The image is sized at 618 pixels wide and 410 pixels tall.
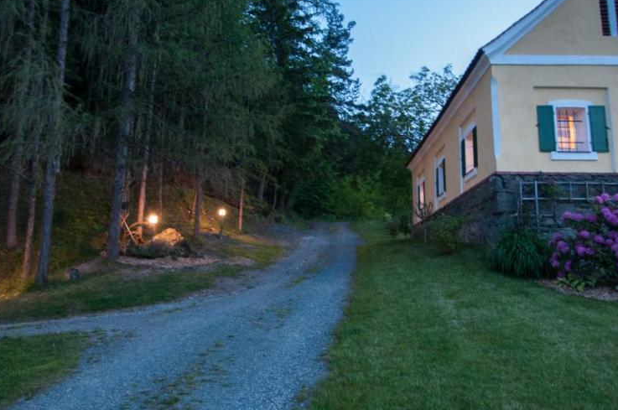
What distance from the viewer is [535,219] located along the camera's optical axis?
11.0 meters

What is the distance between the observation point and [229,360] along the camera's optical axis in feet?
18.6

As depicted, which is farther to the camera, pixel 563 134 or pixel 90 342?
pixel 563 134

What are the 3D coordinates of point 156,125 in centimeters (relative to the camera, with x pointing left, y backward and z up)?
(404, -1290, 216)

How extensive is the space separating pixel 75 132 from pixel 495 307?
29.7 ft

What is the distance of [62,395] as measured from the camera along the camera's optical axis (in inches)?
194

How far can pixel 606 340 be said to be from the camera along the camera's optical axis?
5.07 meters

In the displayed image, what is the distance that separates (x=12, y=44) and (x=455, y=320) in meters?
11.1

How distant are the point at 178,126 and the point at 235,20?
137 inches

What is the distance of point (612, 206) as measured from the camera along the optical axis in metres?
9.02

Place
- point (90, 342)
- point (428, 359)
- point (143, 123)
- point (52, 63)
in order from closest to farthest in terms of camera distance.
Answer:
1. point (428, 359)
2. point (90, 342)
3. point (52, 63)
4. point (143, 123)

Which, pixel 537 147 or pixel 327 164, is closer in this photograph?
pixel 537 147

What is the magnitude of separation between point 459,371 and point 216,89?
1039 cm

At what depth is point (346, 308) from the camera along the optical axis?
8.02 m

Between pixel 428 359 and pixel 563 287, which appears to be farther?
pixel 563 287

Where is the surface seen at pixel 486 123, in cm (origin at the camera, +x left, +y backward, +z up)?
(-489, -1214, 223)

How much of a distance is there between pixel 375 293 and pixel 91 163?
13.6 meters

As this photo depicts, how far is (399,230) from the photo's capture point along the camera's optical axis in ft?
69.0

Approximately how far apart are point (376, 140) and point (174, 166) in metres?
15.4

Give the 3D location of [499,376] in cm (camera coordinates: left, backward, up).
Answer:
(-176, -413, -157)

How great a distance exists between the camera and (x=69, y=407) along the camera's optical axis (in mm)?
4593

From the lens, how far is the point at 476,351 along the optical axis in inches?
193

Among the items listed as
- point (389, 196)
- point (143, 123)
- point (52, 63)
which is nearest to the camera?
point (52, 63)
